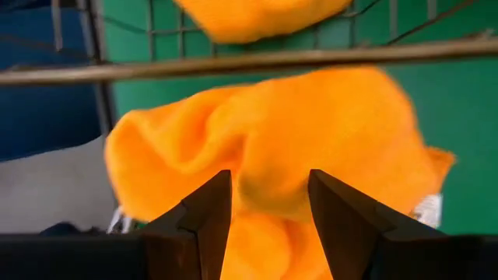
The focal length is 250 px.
So, is the teal bin seen at x=450, y=88 currently left of my fingers? Yes or no?
=> No
As the image shows it, is the teal bin seen at x=450, y=88 left or right of the orange towel seen at x=236, y=20?
=> Right
Would moving the gripper ahead by 5 cm carry its fingertips past the teal bin seen at x=450, y=88? Yes or no?
=> No
For the gripper to avoid the teal bin seen at x=450, y=88, is the correct image-space direction down or up?
=> Down
